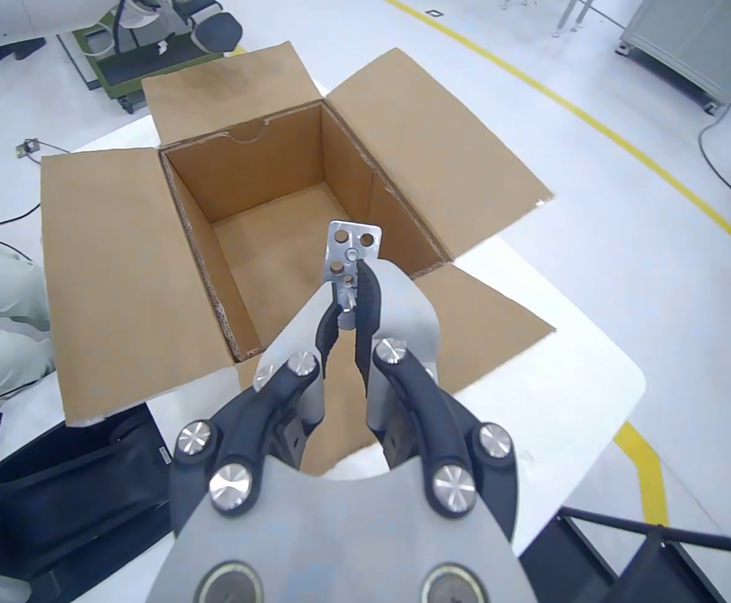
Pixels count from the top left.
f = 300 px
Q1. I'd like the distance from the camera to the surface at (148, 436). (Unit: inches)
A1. About 27 in

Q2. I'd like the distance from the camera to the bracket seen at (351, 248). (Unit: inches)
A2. About 5 in

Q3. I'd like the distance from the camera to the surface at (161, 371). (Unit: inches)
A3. About 9 in

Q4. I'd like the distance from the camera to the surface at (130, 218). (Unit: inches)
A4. About 11 in

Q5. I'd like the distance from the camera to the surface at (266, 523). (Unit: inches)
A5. About 2 in

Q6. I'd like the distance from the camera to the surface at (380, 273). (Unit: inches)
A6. About 5 in

